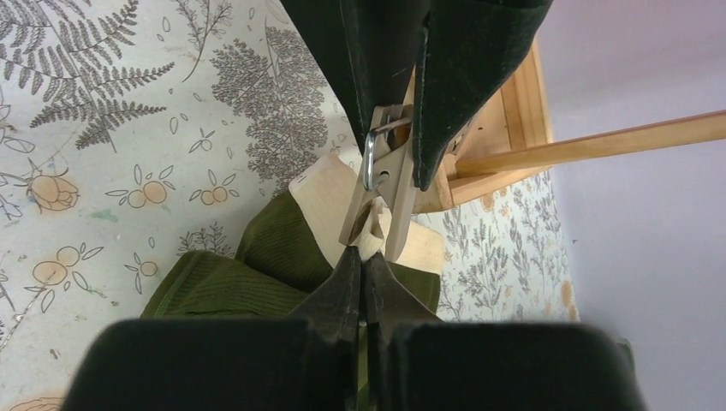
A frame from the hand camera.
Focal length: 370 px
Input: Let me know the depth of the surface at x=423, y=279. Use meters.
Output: 0.300 meters
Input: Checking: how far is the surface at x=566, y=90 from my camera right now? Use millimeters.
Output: 527 millimeters
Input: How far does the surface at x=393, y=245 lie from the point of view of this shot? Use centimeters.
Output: 13.3 centimeters
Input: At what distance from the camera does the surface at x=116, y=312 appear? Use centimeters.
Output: 19.5 centimeters
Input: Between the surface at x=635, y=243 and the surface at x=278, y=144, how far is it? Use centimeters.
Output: 54.4 centimeters
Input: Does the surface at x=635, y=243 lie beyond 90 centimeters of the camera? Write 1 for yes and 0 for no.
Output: 0
